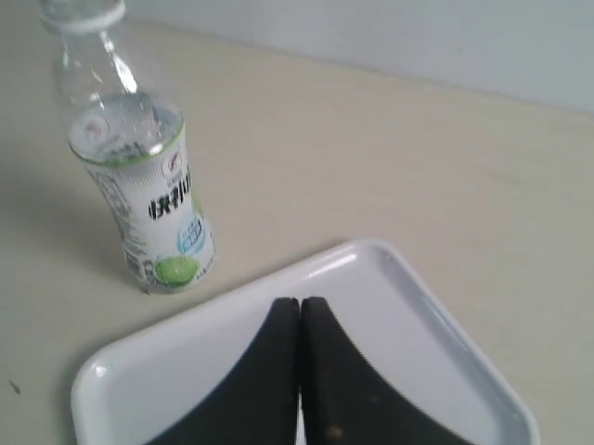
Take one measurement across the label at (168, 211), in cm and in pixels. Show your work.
Actual span ≈ 5.8 cm
Endpoints: (119, 231), (198, 200)
Span in the image = sqrt((198 - 119)^2 + (231 - 200)^2) = 85 px
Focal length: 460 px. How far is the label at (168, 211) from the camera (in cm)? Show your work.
Distance = focal length * actual span / span in the image = 460 * 5.8 / 85 = 31.4 cm
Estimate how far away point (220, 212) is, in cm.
43.0
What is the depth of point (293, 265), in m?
0.38
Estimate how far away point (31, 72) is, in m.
0.61
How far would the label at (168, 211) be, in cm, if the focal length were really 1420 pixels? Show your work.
Distance = focal length * actual span / span in the image = 1420 * 5.8 / 85 = 96.9 cm
